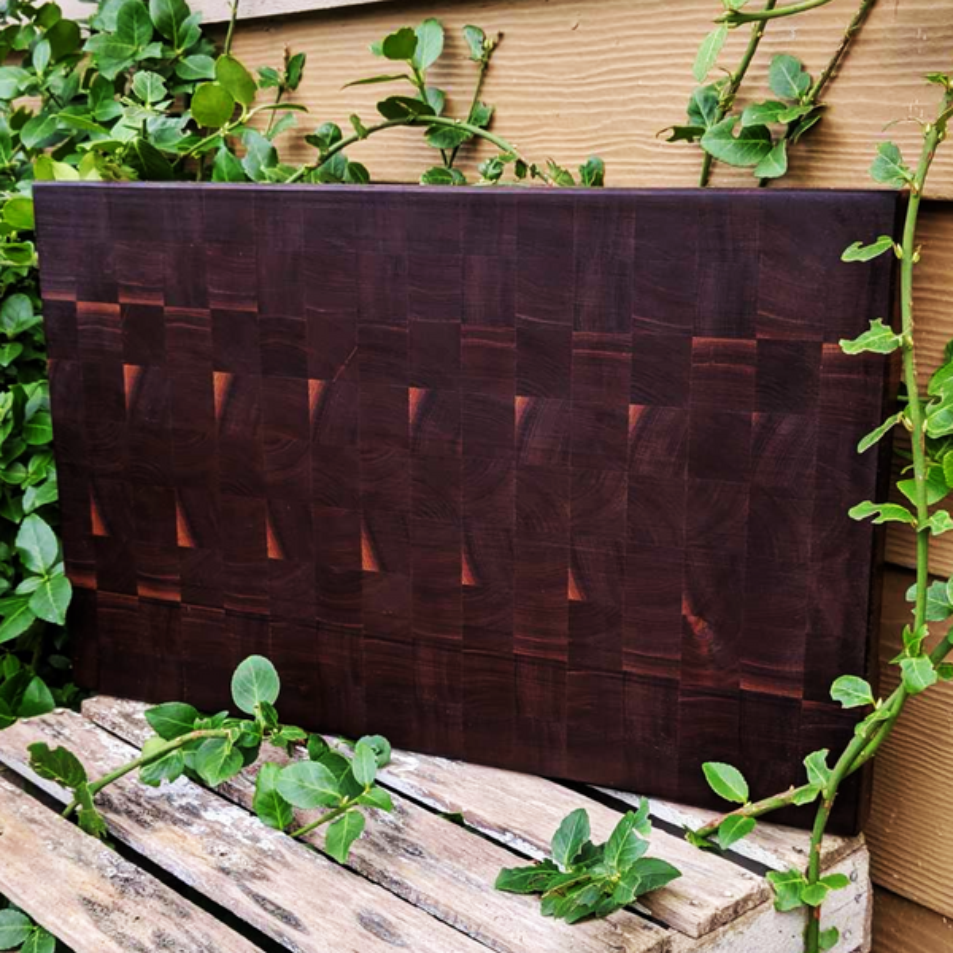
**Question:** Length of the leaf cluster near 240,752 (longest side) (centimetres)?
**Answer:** 19.4cm

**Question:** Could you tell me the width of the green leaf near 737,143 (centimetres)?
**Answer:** 2.5cm

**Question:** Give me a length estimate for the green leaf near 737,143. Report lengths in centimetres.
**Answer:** 3.9cm

